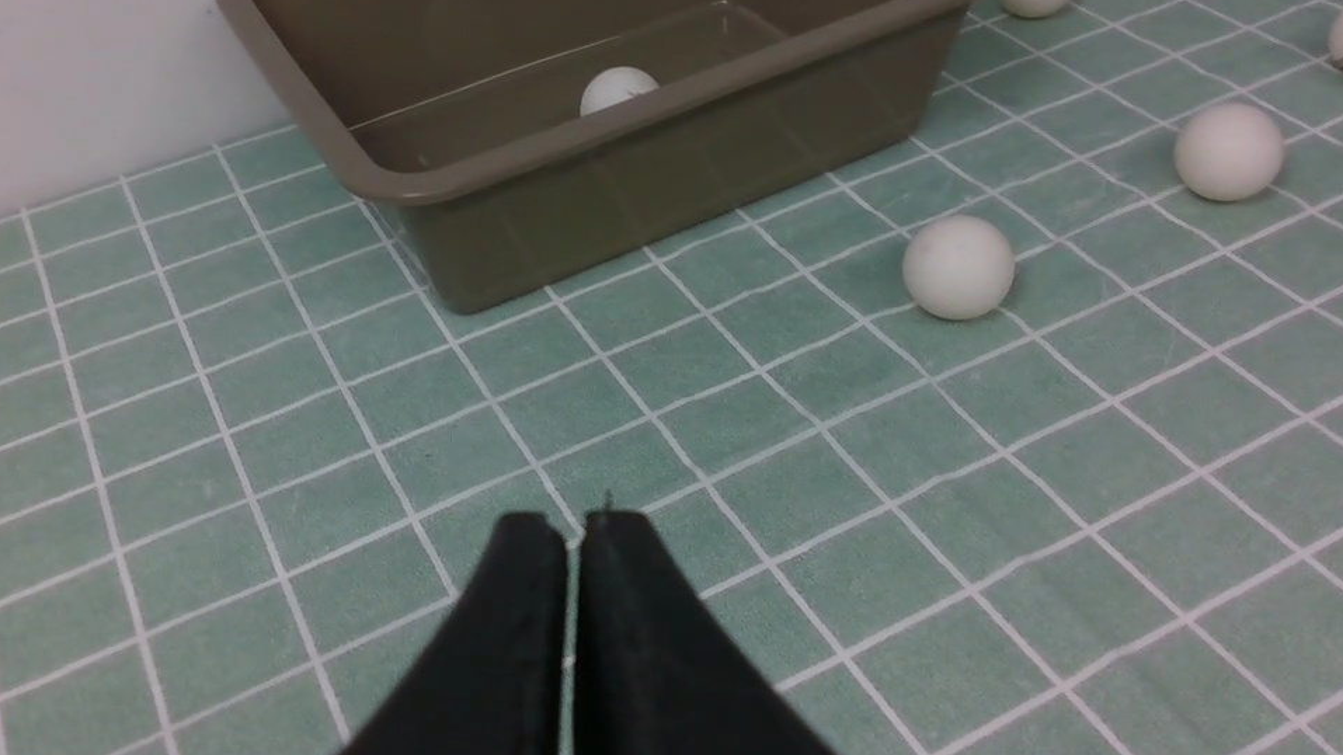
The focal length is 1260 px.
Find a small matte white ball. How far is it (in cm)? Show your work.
Location: (959, 268)
Edge pixels: (903, 268), (1013, 268)
Size in the image = 1013 - 903 = 110 px
Real size ≈ 4.0 cm
Distance from the camera = focal length · real size / size in the image = 1260 · 4.0 / 110 = 45.8 cm
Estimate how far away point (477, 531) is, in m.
0.44
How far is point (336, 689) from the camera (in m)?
0.40
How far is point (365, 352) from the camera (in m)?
0.52
